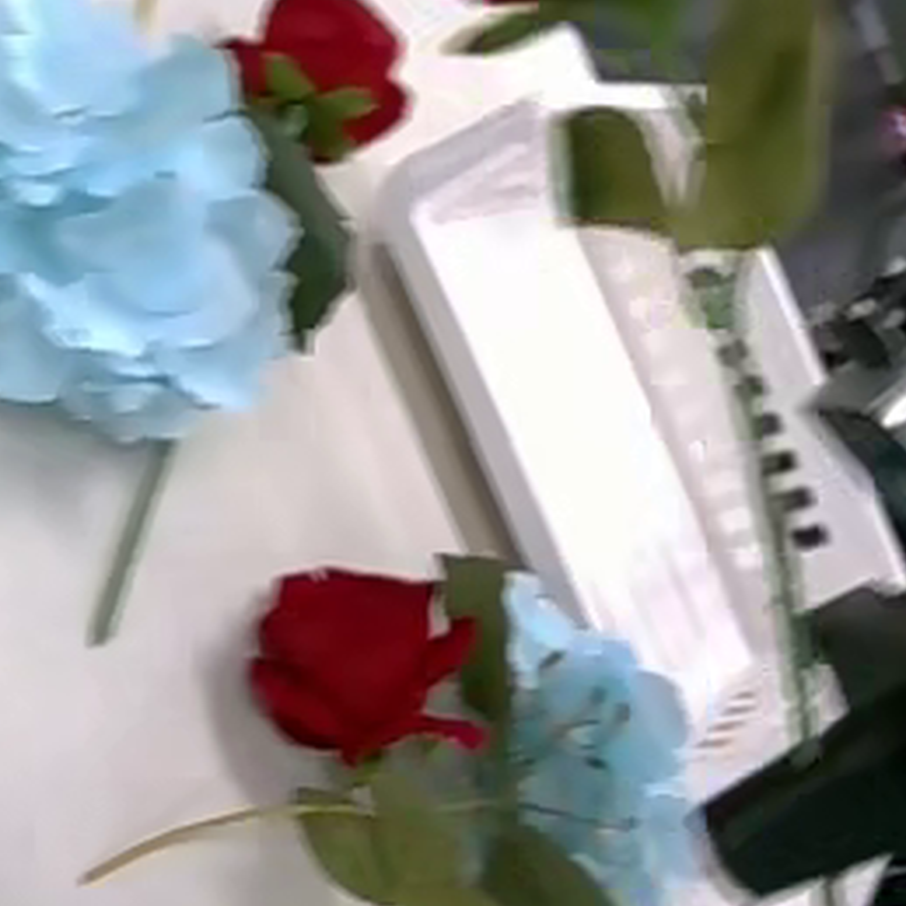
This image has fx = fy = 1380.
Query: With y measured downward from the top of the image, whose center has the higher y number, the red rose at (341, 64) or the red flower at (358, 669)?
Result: The red flower
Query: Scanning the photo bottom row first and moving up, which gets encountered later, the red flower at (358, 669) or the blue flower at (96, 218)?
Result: The blue flower
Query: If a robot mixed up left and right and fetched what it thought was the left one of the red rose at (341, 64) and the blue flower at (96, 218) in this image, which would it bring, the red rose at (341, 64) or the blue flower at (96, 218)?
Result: The red rose
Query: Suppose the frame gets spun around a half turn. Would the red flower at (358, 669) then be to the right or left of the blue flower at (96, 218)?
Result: Left
